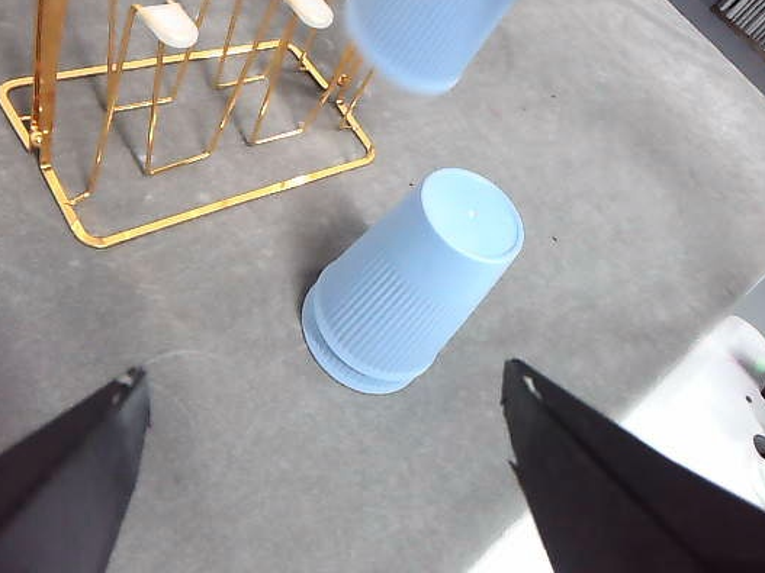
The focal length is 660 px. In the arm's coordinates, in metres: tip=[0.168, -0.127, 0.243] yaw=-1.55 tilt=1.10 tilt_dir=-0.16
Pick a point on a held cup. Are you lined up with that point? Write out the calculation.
Held cup: pixel (439, 0)
Going straight down, the gripper lands: below the picture
Gap right in the picture ≈ 0.057 m
Gap up in the picture ≈ 0.200 m
Picture right, in the arm's axes = (cos(yaw), sin(yaw)) = (cos(-1.55), sin(-1.55)) = (0.021, -1.000)
Picture up, in the arm's axes = (-sin(yaw), cos(yaw)) = (1.000, 0.021)
Move = gap right * picture right + gap up * picture up = 0.057 * (0.021, -1.000) + 0.200 * (1.000, 0.021) = (0.201, -0.053) m
New position = tip + move = (0.168, -0.127) + (0.201, -0.053) = (0.369, -0.180) m
Length of the move = sqrt(0.201^2 + (-0.053)^2) = 0.208 m
Lined up (within 0.02 m)? 0.208 >= 0.02, so no
